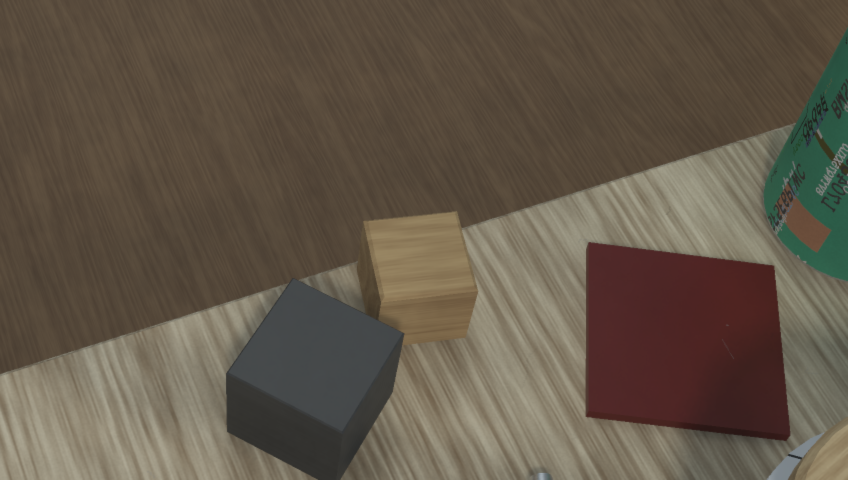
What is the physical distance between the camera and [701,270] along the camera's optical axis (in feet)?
1.618

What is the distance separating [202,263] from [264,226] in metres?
0.087

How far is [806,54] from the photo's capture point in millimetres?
1803

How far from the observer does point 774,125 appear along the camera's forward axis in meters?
1.722

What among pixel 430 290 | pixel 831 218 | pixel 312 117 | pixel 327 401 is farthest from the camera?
pixel 312 117

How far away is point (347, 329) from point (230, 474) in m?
0.063

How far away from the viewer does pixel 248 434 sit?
0.432 metres

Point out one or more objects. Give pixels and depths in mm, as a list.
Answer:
- block (418, 276): 443 mm

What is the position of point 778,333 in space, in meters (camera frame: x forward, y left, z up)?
(0.481, -0.129, -0.034)

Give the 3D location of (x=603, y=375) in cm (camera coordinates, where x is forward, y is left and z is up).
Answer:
(46.3, -6.3, -4.7)

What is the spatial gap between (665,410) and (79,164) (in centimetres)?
121.5

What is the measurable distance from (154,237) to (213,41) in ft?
1.019

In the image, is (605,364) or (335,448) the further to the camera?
(605,364)

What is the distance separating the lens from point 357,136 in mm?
1632

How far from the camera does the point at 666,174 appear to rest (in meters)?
0.524

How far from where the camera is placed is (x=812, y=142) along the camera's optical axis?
0.471 metres

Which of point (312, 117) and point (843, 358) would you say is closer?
point (843, 358)

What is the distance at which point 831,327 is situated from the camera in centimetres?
49.1
